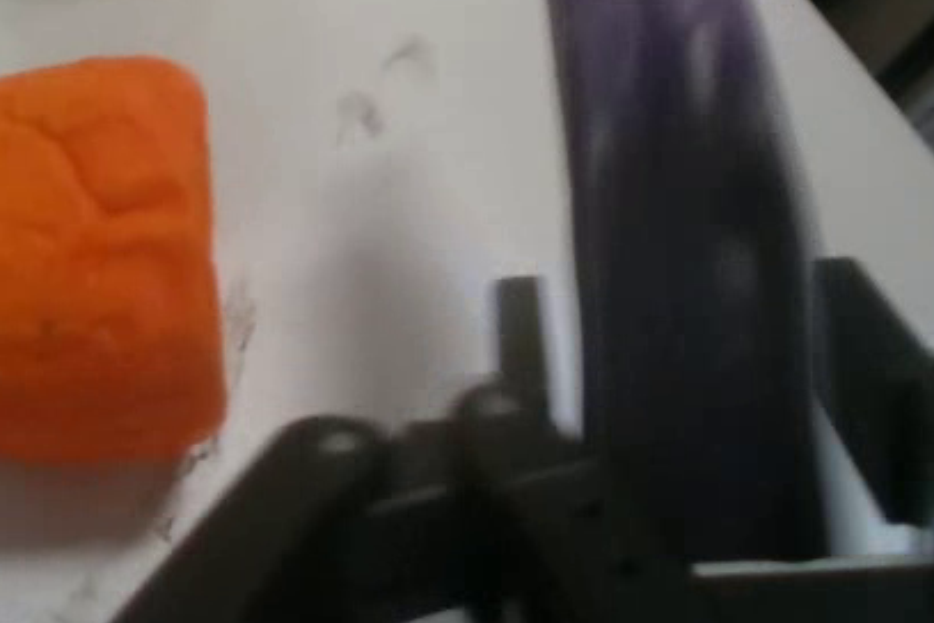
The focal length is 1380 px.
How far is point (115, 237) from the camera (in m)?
0.20
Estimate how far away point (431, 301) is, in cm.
27.0
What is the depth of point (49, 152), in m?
0.20
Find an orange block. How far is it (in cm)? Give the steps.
Pixel: (49, 269)
Endpoints: (36, 72), (62, 460)
Size in pixels = sqrt((62 - 36)^2 + (460 - 72)^2) = 389 px
Actual size ≈ 5.9 cm
Distance = focal length * actual size / size in pixels = 1380 * 5.9 / 389 = 20.9 cm
